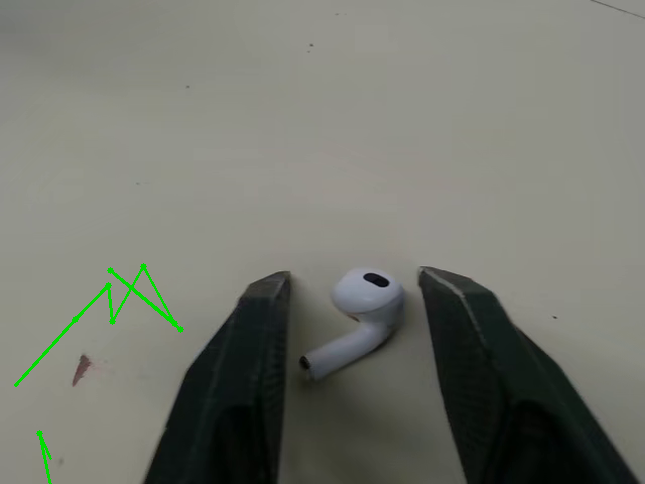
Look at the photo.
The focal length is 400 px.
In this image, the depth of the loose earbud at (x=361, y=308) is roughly 92 mm.
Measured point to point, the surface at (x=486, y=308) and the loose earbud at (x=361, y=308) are 30 mm apart.
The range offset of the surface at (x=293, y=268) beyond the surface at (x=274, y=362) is 33 mm.
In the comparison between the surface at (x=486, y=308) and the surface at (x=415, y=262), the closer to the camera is the surface at (x=486, y=308).
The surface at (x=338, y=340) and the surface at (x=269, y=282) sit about 22 mm from each other.
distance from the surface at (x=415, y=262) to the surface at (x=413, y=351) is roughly 23 mm
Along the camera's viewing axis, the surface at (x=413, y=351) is 94 mm out.
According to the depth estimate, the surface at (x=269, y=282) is 82 mm from the camera.
